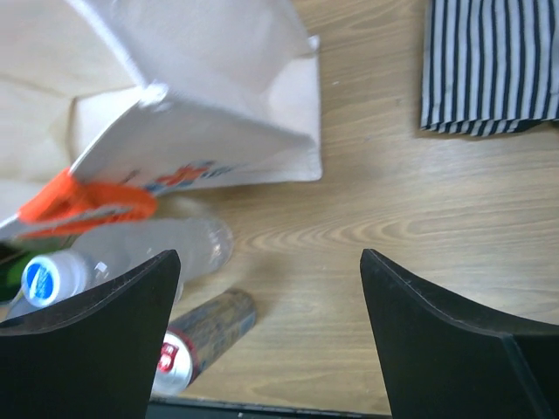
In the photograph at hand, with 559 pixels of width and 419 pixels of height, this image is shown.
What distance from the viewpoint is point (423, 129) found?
0.332 meters

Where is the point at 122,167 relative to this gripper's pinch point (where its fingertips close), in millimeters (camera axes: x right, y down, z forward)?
(-75, -42, 26)

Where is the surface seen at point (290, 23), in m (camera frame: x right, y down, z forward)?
(0.007, -0.162, 0.294)

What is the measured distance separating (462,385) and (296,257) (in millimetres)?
311

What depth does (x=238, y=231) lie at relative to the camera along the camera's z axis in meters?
0.394

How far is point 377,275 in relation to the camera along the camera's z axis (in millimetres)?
120

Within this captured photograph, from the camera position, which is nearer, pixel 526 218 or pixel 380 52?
pixel 526 218

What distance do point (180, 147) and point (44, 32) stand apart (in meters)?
0.249

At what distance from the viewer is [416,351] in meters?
0.087

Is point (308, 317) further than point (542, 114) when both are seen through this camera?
Yes

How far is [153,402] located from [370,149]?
1.344 feet

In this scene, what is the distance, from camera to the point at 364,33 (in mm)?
346

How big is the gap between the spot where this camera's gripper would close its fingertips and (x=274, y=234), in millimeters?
232

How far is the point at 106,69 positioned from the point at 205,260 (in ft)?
0.813

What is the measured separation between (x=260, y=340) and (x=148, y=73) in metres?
0.325

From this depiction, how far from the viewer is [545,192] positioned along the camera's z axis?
30.3cm

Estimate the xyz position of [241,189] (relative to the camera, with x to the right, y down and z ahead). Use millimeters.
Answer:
(-46, -24, 392)

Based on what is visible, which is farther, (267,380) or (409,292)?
(267,380)

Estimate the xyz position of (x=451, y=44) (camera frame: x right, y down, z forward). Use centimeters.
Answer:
(14.0, -13.9, 28.1)

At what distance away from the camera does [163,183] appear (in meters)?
0.259

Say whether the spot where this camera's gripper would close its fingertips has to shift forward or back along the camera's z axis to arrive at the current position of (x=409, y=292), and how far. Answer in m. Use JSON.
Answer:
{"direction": "back", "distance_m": 0.056}

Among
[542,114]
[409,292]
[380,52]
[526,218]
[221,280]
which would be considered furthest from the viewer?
[221,280]

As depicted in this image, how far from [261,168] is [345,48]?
0.151m

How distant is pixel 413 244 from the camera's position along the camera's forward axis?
33.8 cm

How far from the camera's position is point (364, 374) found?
356 millimetres

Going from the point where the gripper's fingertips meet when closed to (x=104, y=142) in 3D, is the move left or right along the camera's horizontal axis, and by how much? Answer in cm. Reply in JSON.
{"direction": "left", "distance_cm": 6.7}

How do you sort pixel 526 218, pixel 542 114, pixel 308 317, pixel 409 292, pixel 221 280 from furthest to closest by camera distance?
pixel 221 280, pixel 308 317, pixel 526 218, pixel 542 114, pixel 409 292
